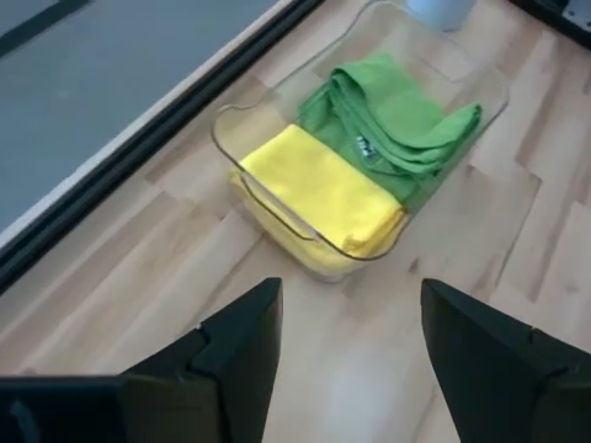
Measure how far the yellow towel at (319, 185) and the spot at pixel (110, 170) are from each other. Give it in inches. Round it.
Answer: 8 in.
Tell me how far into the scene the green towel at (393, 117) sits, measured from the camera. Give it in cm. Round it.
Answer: 40 cm.
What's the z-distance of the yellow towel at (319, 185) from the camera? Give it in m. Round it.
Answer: 0.38 m.
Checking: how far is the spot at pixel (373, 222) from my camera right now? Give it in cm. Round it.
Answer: 35 cm.
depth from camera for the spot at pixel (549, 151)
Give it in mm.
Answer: 486 mm.
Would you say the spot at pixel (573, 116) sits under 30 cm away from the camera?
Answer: No.
